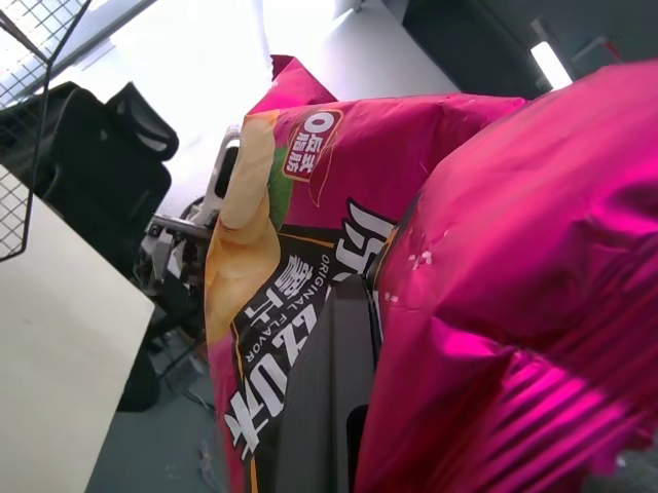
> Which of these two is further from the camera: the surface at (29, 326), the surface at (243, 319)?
It would be the surface at (29, 326).
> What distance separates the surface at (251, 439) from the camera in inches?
4.7 inches from the camera.
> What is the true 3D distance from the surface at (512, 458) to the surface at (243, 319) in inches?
Looks like 3.9 inches.
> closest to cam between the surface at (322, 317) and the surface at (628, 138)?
That would be the surface at (628, 138).
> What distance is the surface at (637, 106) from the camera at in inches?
I'd estimate 2.4 inches.
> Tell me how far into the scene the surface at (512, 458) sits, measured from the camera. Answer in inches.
Somewhere near 2.1 inches.
